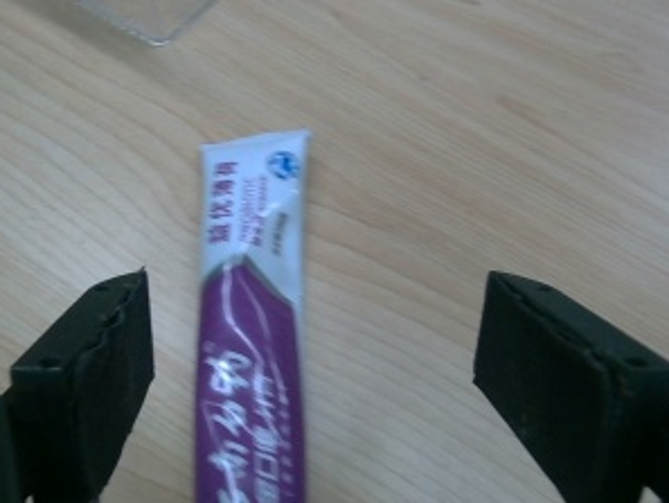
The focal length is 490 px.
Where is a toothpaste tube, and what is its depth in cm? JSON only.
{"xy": [248, 429], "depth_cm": 14.2}
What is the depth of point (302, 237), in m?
0.18
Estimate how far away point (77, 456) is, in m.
0.07
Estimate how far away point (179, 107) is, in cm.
21.8
